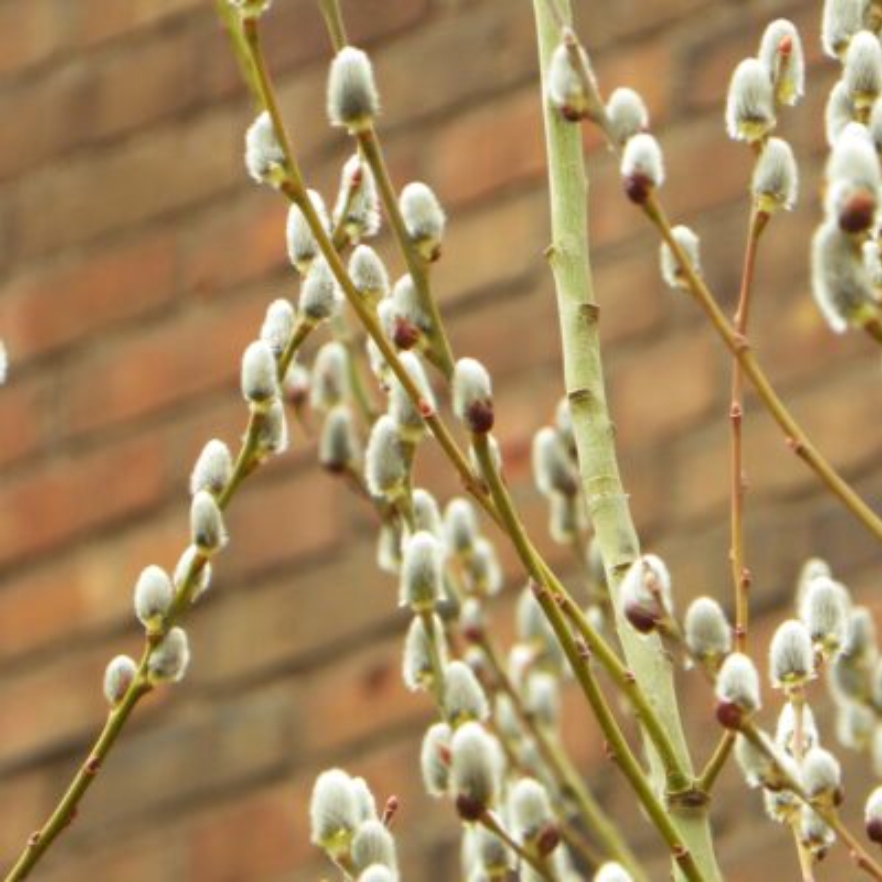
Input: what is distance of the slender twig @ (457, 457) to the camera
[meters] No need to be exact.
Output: 1.4 metres
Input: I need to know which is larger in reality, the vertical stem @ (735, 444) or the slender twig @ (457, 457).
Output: the slender twig
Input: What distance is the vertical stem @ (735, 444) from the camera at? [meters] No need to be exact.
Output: 1.5 metres
